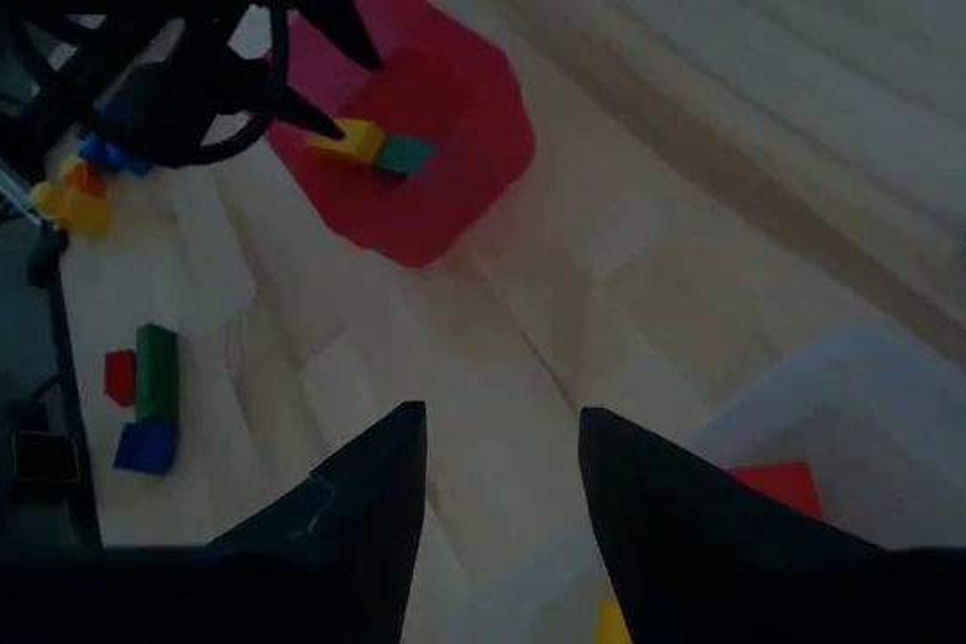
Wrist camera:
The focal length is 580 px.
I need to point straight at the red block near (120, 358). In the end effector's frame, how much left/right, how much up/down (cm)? Left by 25.4 centimeters, down by 11.3 centimeters
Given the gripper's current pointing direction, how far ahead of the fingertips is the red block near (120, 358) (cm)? Roughly 28.8 centimeters
